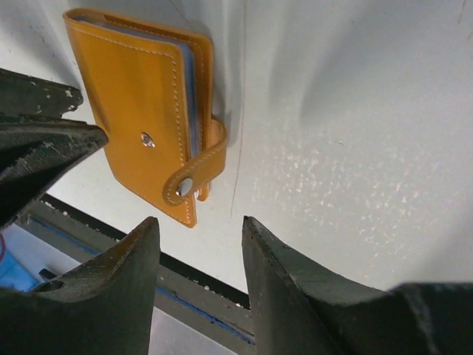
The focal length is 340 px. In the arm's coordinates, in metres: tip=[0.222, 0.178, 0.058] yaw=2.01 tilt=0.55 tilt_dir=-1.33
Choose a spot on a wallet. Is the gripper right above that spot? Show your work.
Wallet: at (144, 61)
Going straight down, the gripper lands at: (246, 162)
Error right in the image ≈ -0.038 m
Error up in the image ≈ 0.058 m
Image right, in the arm's axes = (cos(yaw), sin(yaw)) = (cos(2.01), sin(2.01)) = (-0.425, 0.905)
Image up, in the arm's axes = (-sin(yaw), cos(yaw)) = (-0.905, -0.425)
Move = error right × image right + error up × image up = -0.038 × (-0.425, 0.905) + 0.058 × (-0.905, -0.425) = (-0.036, -0.059) m
Target = tip + move = (0.222, 0.178) + (-0.036, -0.059) = (0.186, 0.119) m
Length of the move = √((-0.036)² + (-0.059)²) = 0.069 m
Lined up (within 0.02 m)? 0.069 ≥ 0.02, so no
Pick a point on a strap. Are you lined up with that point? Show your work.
Strap: at (204, 167)
Going straight down, the gripper lands at: (246, 162)
Error right in the image ≈ -0.010 m
Error up in the image ≈ 0.011 m
Image right, in the arm's axes = (cos(yaw), sin(yaw)) = (cos(2.01), sin(2.01)) = (-0.425, 0.905)
Image up, in the arm's axes = (-sin(yaw), cos(yaw)) = (-0.905, -0.425)
Move = error right × image right + error up × image up = -0.010 × (-0.425, 0.905) + 0.011 × (-0.905, -0.425) = (-0.006, -0.014) m
Target = tip + move = (0.222, 0.178) + (-0.006, -0.014) = (0.216, 0.164) m
Length of the move = √((-0.006)² + (-0.014)²) = 0.015 m
Lined up (within 0.02 m)? 0.015 < 0.02, so yes
